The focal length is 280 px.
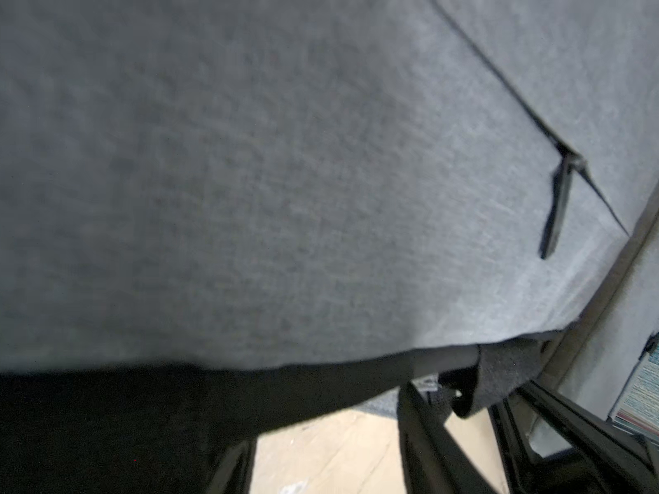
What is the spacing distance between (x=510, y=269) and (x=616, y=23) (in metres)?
0.070

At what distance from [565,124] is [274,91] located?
83 mm

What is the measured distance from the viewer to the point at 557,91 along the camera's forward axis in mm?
70

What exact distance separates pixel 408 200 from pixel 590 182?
0.286ft

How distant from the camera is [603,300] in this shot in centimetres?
23.2

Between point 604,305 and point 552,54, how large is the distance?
0.263 metres

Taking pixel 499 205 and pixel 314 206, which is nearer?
pixel 314 206

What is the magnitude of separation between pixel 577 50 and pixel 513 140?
0.088 feet

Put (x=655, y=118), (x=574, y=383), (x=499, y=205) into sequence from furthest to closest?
(x=574, y=383) → (x=655, y=118) → (x=499, y=205)

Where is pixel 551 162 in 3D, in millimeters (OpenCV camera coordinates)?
(68, -24, 82)

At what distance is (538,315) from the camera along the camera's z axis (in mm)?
132

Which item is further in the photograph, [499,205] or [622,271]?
[622,271]

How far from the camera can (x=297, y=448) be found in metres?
0.113

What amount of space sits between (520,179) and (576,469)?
16.5 cm

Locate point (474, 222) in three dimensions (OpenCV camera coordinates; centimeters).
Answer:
(4.0, -0.6, 7.5)

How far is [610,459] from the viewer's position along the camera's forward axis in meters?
0.132

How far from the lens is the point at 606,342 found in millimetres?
239

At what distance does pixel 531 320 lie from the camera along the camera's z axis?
0.427 feet

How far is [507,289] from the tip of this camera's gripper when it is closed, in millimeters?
72

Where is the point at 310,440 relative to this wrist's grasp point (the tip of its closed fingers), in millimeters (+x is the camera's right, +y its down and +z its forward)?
(-10, 27, 20)

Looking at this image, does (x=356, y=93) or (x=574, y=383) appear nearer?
(x=356, y=93)

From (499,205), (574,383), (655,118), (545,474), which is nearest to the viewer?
(499,205)

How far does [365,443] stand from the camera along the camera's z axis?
0.448ft

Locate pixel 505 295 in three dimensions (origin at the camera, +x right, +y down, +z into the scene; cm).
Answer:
(6.6, 1.7, 10.2)

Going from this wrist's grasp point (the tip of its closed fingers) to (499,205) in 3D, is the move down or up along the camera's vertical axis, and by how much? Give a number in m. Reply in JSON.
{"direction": "up", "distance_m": 0.060}

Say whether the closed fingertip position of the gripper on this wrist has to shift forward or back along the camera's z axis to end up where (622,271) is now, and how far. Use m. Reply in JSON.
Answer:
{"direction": "forward", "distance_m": 0.138}

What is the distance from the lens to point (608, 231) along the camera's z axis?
0.131 meters
